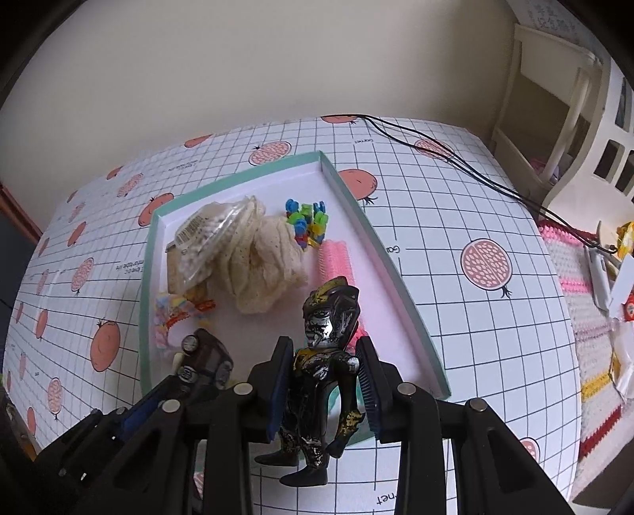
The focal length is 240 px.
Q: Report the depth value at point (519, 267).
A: 8.1 inches
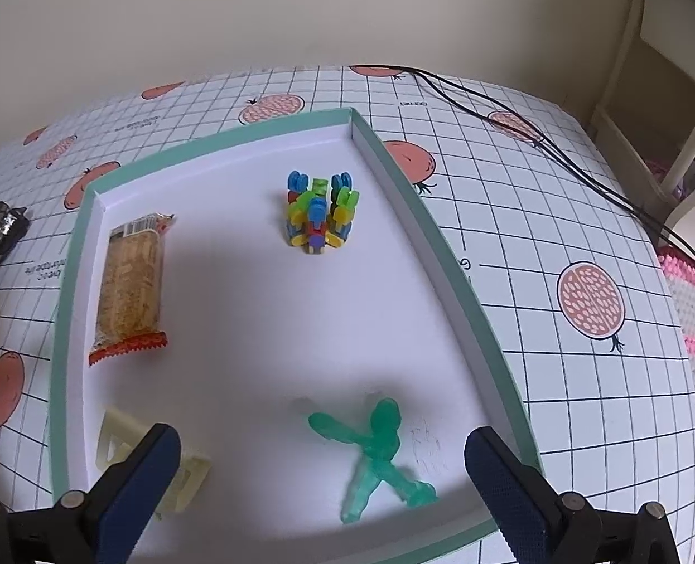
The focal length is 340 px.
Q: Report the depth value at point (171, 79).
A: 15.2 inches
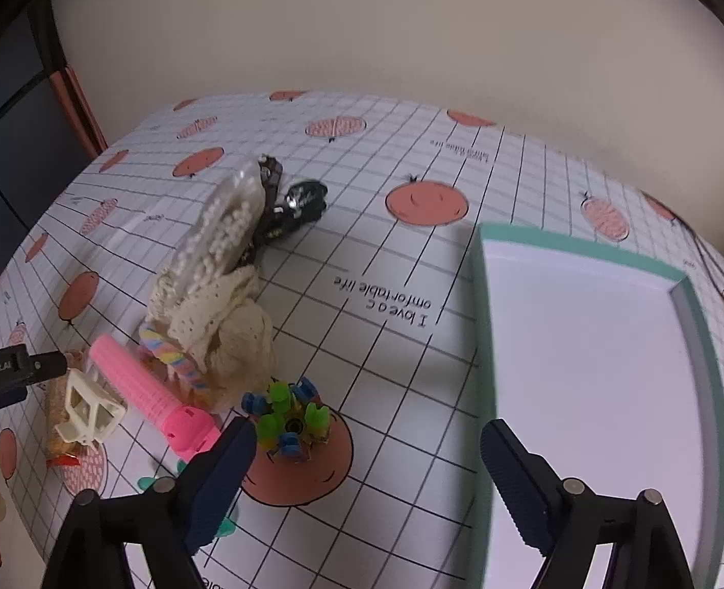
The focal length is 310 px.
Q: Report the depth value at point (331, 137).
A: 13.0 inches
